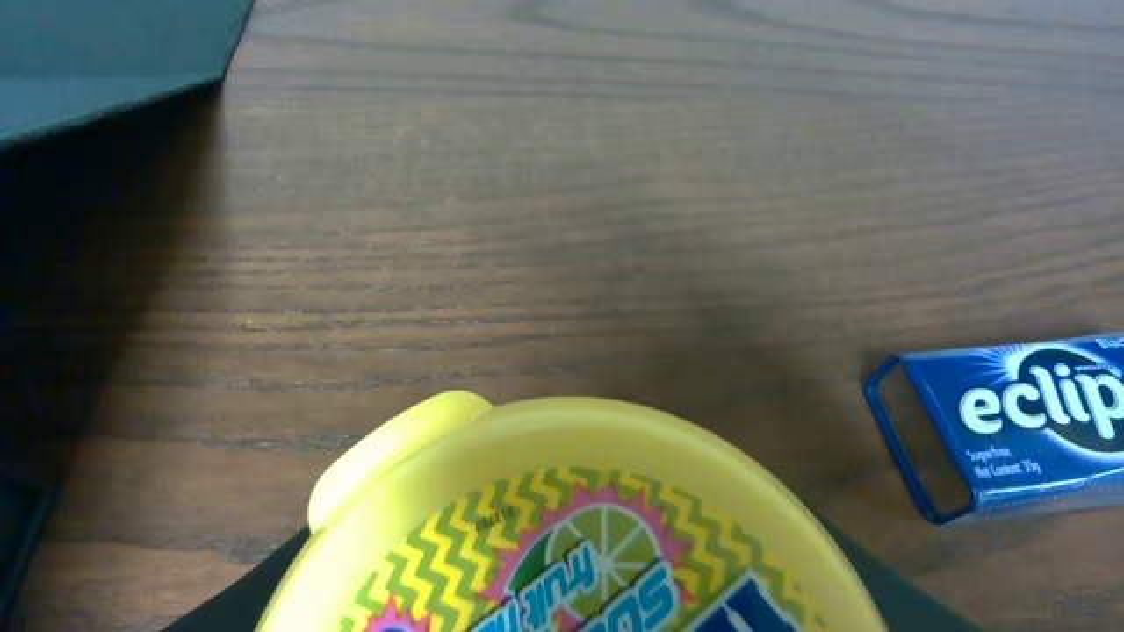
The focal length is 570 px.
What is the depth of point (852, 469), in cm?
14.5
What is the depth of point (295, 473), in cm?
14.0
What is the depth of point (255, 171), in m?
0.200
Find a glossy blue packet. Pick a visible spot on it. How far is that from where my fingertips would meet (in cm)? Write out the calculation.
Where the fingertips would meet: pixel (555, 522), depth: about 9.5 cm
Glossy blue packet: pixel (1001, 415), depth: about 13.0 cm
Forward = object depth - fingertip depth = 13.0 - 9.5 = 3.5 cm
Right of the fingertips: about 10.3 cm
Down from the fingertips: about -1.1 cm
Total distance = sqrt(forward^2 + right^2 + down^2) = sqrt(3.5^2 + 10.3^2 + (-1.1)^2) = 10.9 cm
